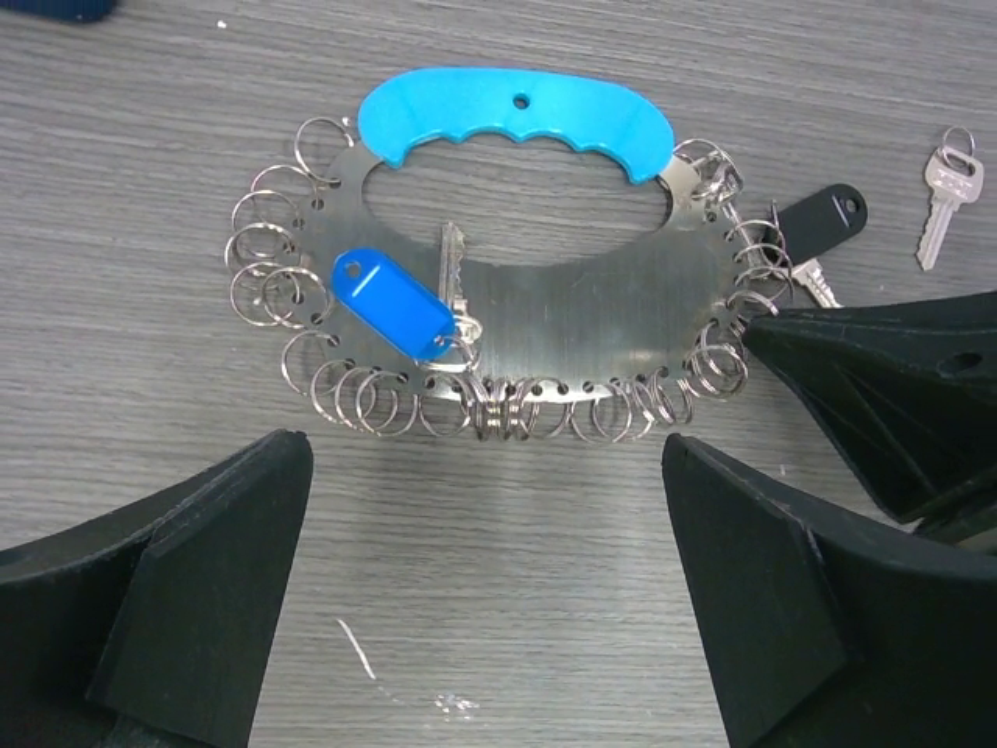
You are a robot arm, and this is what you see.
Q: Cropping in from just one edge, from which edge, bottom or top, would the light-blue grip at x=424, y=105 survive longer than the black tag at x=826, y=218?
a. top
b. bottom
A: b
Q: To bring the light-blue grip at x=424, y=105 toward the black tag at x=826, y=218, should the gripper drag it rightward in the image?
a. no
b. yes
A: b
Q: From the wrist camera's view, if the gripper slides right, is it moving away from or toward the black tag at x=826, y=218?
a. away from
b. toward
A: b
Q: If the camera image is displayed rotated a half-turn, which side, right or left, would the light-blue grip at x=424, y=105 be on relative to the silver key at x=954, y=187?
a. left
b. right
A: b
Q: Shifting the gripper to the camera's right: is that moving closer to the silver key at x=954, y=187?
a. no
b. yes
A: b
